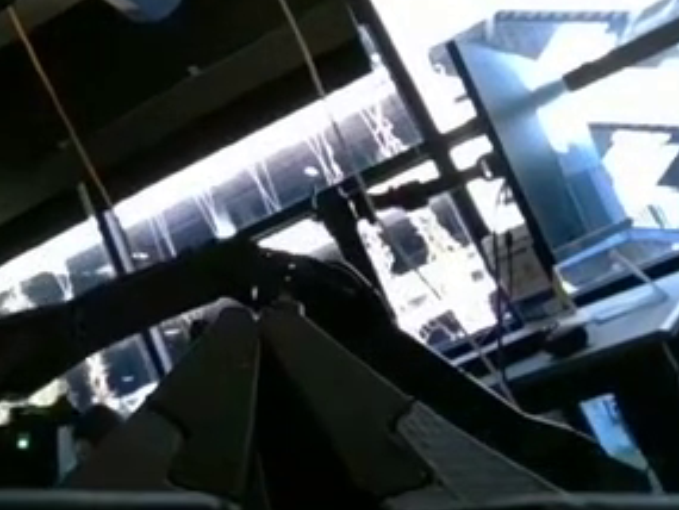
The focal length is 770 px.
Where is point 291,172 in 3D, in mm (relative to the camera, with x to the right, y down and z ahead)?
(-220, -359, 3368)

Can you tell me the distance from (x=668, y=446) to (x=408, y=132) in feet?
7.619

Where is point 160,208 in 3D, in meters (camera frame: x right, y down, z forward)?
(-0.814, -0.209, 3.411)

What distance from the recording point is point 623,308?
1.410 metres

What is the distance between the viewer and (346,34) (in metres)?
3.114

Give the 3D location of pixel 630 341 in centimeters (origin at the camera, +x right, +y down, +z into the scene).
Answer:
(38.3, 11.5, 115.0)

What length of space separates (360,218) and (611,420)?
1.867 feet

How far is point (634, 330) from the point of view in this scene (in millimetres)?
1198

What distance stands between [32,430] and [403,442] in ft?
1.689

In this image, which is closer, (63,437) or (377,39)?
(63,437)

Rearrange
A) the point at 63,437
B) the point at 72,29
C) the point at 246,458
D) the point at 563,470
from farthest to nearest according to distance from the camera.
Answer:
the point at 72,29, the point at 563,470, the point at 63,437, the point at 246,458

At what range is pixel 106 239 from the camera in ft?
11.203

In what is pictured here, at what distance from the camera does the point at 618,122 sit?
127.15 inches

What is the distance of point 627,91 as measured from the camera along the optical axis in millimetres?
3215

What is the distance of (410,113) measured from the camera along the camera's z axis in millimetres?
3302

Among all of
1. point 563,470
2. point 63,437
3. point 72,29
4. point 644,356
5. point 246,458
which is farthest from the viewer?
point 72,29

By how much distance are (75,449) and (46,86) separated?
3079 mm

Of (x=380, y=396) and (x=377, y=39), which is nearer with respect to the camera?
(x=380, y=396)

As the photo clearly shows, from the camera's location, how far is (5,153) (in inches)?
128.36

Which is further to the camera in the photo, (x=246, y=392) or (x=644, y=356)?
(x=644, y=356)

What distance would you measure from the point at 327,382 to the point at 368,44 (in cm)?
331.3

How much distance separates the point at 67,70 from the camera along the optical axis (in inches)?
126.54

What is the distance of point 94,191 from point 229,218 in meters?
0.637
